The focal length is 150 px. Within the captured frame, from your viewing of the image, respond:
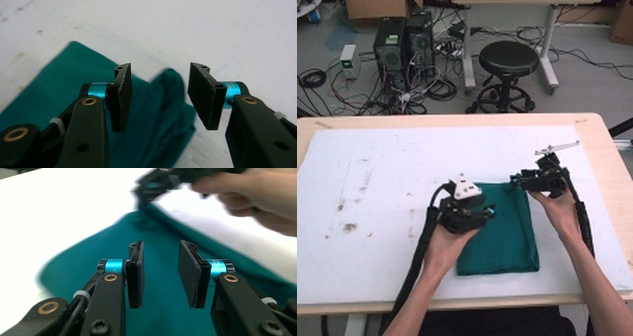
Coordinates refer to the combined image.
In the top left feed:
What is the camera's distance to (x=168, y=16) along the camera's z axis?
214 mm

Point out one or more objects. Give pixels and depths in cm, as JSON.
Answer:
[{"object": "cloth", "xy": [154, 115], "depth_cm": 14.6}]

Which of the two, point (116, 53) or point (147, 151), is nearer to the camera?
point (147, 151)

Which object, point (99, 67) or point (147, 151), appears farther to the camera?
point (99, 67)

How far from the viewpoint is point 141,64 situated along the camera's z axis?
0.609 ft

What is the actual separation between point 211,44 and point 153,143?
0.422ft

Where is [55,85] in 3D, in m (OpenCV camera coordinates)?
(-0.118, 0.003, 0.192)

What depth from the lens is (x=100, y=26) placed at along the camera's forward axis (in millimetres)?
237

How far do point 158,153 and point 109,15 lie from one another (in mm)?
216

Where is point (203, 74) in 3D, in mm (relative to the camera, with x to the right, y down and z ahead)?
(34, -6, 93)

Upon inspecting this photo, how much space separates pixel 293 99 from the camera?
0.437 ft

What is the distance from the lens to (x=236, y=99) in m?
0.074

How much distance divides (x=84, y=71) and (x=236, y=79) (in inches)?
6.87

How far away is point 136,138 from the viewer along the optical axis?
143mm

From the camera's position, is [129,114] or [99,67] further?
[99,67]

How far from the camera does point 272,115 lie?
6.4 cm

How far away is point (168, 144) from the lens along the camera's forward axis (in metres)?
0.136

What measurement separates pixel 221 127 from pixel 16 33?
0.369m
